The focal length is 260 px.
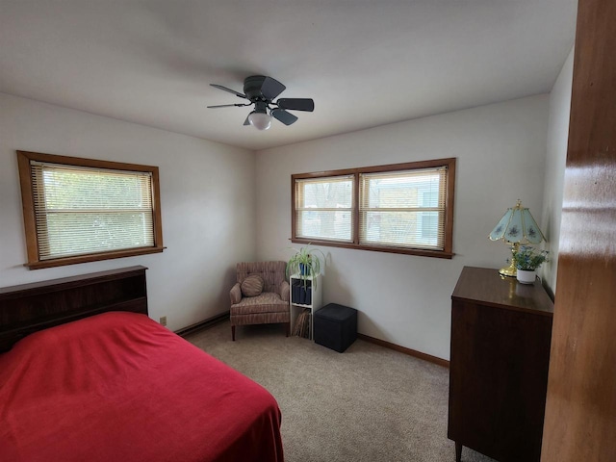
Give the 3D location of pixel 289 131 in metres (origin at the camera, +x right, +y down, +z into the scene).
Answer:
(-0.23, -1.20, 3.14)

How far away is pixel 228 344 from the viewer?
315 cm

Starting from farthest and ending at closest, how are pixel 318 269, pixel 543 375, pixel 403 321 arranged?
pixel 318 269 → pixel 403 321 → pixel 543 375

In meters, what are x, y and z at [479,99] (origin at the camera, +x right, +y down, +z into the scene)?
(1.50, -1.14, 2.26)

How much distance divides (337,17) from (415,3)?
1.18ft

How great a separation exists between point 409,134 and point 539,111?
1045 mm

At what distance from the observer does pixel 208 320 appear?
364cm

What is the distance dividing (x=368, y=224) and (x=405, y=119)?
1.22 meters

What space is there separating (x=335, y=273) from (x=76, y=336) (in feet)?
8.55

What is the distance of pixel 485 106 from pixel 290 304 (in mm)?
2961

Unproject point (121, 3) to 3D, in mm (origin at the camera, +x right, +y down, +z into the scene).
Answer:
(-847, -1035, 1182)

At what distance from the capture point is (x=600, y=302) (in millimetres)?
558

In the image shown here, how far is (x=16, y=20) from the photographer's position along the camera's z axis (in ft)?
4.17

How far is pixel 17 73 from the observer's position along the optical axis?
178 cm

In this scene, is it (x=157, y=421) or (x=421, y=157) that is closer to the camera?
(x=157, y=421)

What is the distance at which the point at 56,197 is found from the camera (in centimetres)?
237

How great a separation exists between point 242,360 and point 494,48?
3.32 m

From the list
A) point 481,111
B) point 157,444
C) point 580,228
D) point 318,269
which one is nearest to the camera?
point 580,228

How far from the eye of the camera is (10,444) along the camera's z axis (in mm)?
1161

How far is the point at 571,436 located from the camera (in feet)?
2.05

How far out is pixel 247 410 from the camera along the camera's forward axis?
4.47 ft

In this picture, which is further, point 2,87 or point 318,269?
point 318,269

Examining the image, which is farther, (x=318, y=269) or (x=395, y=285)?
(x=318, y=269)
